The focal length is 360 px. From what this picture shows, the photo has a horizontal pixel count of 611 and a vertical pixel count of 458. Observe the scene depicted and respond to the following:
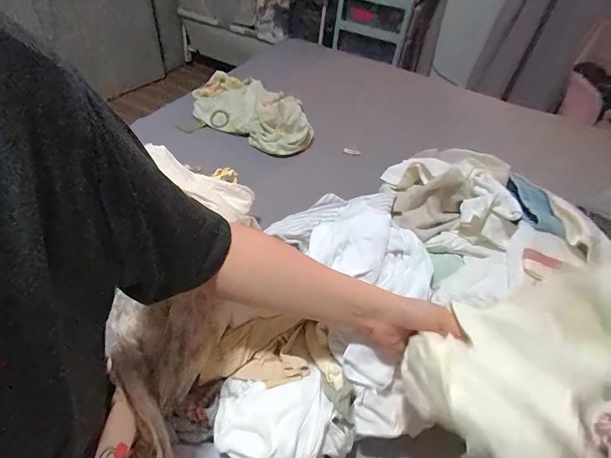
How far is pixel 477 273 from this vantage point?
50.3 cm

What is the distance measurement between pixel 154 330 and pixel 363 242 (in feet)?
1.040

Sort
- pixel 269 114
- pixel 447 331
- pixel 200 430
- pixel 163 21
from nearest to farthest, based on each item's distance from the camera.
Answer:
pixel 447 331, pixel 200 430, pixel 269 114, pixel 163 21

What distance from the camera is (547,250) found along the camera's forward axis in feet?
1.688

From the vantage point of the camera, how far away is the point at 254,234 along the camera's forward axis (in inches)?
16.94

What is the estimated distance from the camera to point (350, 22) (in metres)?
1.883

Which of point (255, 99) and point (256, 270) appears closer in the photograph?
point (256, 270)

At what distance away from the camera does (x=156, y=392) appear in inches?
17.69

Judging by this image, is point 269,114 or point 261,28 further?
point 261,28

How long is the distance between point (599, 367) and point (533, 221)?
0.263 metres

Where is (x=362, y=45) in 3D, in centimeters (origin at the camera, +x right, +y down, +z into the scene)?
(29.3, -94.5, 184.7)

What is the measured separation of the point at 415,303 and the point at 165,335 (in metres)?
0.336

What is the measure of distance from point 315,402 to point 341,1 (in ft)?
6.623

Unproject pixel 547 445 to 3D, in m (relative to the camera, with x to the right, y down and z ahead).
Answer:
(0.197, 0.176, 0.292)

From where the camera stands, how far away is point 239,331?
1.675 feet

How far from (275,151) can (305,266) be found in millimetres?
586

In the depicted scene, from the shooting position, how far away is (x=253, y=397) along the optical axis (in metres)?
0.471

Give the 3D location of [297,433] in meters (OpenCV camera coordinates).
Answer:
(-0.010, 0.252, 0.441)

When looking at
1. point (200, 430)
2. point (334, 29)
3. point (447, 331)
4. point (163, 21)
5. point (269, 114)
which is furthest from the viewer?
point (163, 21)

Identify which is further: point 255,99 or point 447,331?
point 255,99

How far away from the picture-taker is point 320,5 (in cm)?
197.5

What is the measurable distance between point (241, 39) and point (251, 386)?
7.096 feet

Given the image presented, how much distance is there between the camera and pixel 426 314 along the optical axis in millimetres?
411
